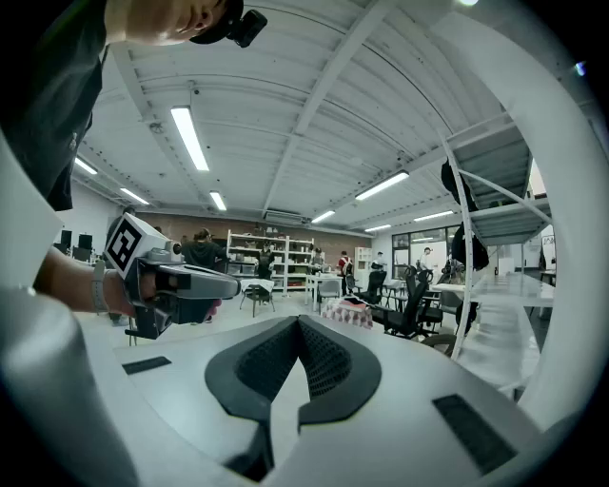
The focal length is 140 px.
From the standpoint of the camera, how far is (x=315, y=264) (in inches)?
136.37

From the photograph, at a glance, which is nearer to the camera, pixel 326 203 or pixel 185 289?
pixel 185 289

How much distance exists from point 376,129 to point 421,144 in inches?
29.09

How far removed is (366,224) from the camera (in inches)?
169.68

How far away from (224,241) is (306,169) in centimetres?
335.4

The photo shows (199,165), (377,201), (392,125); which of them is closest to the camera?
(392,125)

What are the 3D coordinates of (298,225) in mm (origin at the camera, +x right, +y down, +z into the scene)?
(-147, -564, 4612)

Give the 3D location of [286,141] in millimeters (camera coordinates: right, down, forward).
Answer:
(-233, -1495, 1845)

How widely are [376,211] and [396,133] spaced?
261.1 cm

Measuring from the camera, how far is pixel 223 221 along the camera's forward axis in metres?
4.311

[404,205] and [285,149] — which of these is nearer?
[285,149]

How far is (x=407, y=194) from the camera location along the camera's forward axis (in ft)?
9.099

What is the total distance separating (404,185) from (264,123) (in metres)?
2.774

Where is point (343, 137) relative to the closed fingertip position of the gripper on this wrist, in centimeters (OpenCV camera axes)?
(56.5, -152.7, 159.6)

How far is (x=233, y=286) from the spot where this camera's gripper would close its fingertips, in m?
0.097

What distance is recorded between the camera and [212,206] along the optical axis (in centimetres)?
404.7

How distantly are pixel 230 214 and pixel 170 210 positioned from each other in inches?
83.79

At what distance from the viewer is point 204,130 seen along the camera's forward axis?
1.503 m

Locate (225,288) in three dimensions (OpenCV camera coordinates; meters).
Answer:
(-0.093, 0.055, 0.158)

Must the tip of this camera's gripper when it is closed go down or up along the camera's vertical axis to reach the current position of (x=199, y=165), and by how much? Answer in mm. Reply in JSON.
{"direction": "up", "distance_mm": 1177}

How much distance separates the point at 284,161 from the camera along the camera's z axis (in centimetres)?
203.7

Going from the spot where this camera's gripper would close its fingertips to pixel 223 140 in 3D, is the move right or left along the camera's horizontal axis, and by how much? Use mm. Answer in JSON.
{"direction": "left", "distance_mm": 1196}

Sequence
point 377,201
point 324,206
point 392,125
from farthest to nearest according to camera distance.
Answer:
point 324,206 → point 377,201 → point 392,125

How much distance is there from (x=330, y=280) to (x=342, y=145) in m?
2.448

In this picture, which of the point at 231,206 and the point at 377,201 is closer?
the point at 377,201

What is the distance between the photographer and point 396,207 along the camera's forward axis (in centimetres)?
348.4

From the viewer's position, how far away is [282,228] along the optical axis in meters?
4.600
